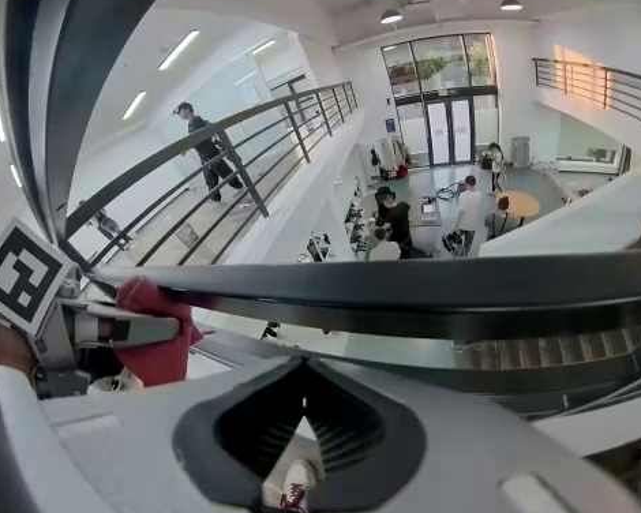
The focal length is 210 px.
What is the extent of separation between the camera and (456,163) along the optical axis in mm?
6525

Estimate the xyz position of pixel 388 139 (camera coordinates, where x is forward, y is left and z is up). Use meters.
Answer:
(6.221, -2.284, 3.871)

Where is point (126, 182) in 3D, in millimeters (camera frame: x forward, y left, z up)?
(734, 948, 374)

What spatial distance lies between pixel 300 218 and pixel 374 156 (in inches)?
244.85

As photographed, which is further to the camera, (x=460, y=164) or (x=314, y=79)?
(x=460, y=164)

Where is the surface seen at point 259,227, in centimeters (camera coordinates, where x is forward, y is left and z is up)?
(171.3, 52.2, 25.6)

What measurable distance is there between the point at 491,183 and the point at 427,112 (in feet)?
10.041

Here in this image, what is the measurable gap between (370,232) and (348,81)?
15.558 feet

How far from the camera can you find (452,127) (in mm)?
5728

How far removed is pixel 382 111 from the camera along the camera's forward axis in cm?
580.0

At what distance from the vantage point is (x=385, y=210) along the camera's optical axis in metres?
4.774

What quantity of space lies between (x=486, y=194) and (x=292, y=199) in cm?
607.0

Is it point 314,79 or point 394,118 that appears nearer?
point 314,79

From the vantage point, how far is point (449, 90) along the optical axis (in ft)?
16.208

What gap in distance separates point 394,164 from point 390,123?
138.5cm

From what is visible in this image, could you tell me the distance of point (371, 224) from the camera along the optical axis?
5294mm

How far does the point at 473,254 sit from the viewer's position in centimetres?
390.3

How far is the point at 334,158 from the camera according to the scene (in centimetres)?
281.4

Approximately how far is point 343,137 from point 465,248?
3.363 meters

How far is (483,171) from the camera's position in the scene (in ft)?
19.265
